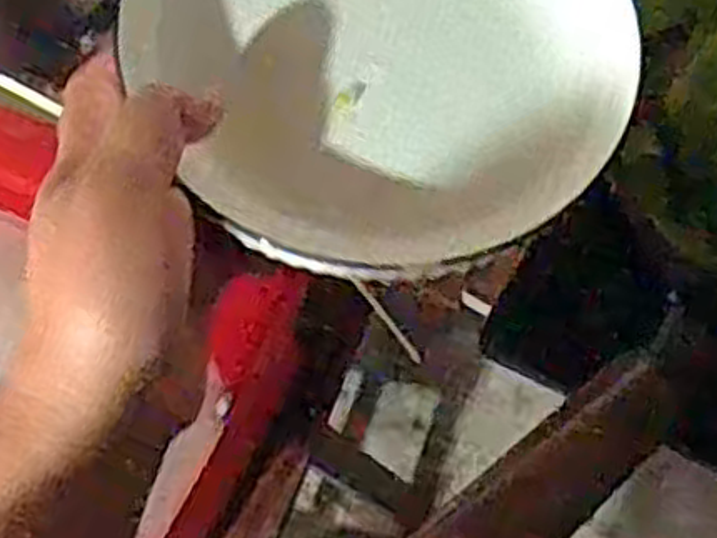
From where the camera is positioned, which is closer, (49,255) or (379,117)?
(49,255)

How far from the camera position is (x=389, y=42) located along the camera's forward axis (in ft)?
1.291

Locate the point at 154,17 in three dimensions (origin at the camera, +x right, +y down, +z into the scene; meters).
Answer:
(-0.069, -0.086, 0.371)

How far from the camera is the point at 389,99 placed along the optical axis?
0.383 meters

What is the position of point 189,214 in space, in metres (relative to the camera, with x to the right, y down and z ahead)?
(-0.051, -0.017, 0.332)

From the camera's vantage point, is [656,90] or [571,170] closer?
[571,170]

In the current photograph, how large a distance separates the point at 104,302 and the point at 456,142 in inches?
5.19

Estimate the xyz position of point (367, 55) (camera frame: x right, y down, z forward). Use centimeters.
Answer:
(0.3, -7.7, 39.0)

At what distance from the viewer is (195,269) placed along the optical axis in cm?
33.9

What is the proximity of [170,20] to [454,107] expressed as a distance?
10.2 cm

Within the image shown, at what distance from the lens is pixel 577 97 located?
0.372 meters

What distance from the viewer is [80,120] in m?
0.361

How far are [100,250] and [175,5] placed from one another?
106mm

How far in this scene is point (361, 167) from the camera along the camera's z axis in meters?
0.371

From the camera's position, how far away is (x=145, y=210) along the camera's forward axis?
32.1 cm

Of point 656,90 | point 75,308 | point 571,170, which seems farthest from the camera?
point 656,90

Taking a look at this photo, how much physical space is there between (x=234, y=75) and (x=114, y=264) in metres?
0.096

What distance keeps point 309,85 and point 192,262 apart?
88mm

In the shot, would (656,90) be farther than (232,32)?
Yes

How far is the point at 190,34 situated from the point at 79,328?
0.386 ft

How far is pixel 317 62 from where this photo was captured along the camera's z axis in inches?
15.40

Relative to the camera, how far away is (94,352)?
0.322 m

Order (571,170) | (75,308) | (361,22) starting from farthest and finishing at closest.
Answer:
(361,22)
(571,170)
(75,308)
